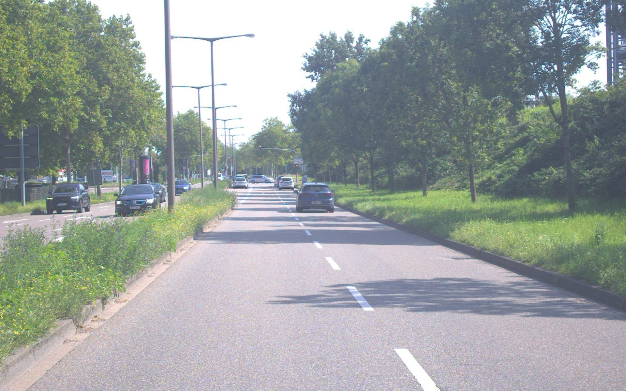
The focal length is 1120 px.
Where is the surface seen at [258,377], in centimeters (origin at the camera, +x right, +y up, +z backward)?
(-42, -147, -888)

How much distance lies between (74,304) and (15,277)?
50.1 inches

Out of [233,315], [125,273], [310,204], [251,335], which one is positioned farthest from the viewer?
[310,204]

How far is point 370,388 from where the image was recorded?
8.30 m

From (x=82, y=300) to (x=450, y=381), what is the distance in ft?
13.2

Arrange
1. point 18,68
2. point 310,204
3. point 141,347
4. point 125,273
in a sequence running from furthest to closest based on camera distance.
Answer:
point 310,204
point 18,68
point 125,273
point 141,347

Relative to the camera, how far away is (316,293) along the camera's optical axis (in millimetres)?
15261

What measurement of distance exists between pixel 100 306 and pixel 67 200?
50519mm

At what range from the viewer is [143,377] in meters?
8.68

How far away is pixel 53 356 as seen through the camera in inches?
373

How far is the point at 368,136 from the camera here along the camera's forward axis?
73.0 meters

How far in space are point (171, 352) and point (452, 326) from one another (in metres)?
3.29

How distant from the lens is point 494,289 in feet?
52.8

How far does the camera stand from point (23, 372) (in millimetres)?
8404

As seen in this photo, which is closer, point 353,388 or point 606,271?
point 353,388

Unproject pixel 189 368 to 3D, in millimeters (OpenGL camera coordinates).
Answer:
(-999, -1450, -9203)

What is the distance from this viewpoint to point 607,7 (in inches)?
1257

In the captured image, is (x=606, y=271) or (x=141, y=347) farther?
(x=606, y=271)

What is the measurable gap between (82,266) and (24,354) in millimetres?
6688

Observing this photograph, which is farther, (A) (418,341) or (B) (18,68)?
(B) (18,68)

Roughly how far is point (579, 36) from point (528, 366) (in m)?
24.4

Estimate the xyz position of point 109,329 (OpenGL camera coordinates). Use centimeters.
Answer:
(-207, -142, -1150)

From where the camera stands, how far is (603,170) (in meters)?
38.0
